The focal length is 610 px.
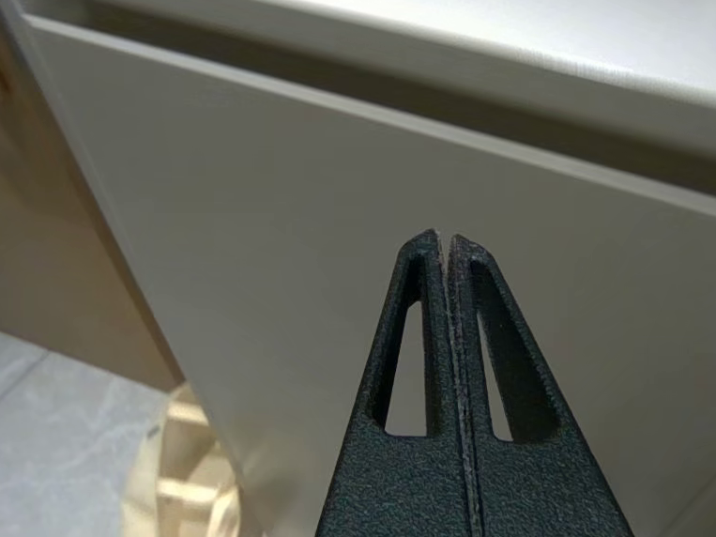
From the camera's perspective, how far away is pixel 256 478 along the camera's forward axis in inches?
36.17

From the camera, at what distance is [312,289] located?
50.2cm

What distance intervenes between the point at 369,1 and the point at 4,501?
1.114m

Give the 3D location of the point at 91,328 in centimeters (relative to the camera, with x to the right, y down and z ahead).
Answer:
(-45.2, 10.2, 106.1)

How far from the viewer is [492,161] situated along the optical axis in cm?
31.8

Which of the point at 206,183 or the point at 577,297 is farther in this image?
the point at 206,183

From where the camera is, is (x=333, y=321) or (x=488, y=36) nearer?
(x=488, y=36)

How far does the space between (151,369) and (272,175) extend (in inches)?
30.04

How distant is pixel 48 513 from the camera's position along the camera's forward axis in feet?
3.427

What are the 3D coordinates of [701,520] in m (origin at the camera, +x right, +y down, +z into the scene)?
(0.266, 0.196, 0.452)

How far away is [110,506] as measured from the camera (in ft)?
3.401

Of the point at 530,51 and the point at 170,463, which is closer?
the point at 530,51

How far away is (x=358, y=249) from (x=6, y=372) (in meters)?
1.089

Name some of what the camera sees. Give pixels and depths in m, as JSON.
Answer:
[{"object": "paper bag", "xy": [188, 498], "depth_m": 0.901}]

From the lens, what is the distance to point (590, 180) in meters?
0.295

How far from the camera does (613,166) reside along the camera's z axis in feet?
0.941

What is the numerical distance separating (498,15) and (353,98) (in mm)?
96

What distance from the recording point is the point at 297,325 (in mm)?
558
